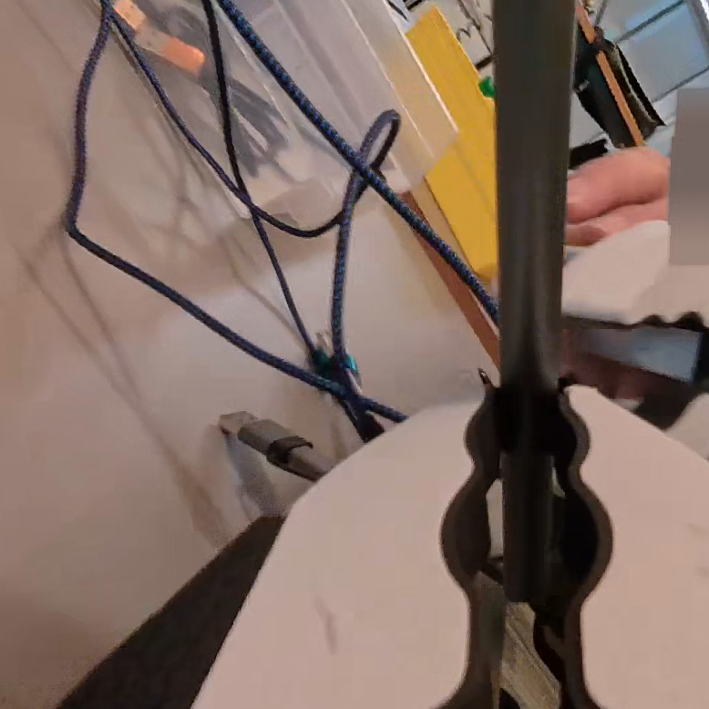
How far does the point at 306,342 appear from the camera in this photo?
1.305 ft

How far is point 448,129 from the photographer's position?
56.4cm

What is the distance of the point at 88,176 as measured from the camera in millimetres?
323

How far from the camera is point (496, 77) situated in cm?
9.3
